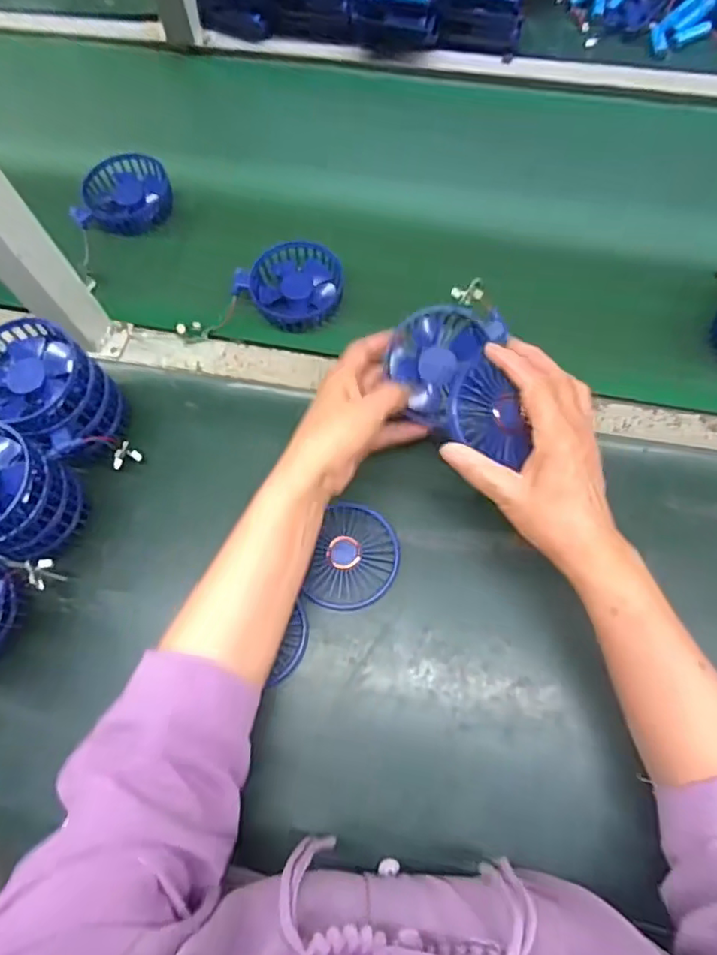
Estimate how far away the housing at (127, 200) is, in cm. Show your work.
Edge pixels: (70, 210), (172, 210)
Physical size ~ 11.0 cm
Apparent size = 172 - 70 = 102 px
Focal length ~ 580 px
Distance = focal length * physical size / apparent size = 580 * 11.0 / 102 = 62.5 cm
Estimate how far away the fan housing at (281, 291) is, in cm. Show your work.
Edge pixels: (232, 286), (343, 286)
Physical size ~ 11.0 cm
Apparent size = 343 - 232 = 111 px
Distance = focal length * physical size / apparent size = 580 * 11.0 / 111 = 57.5 cm
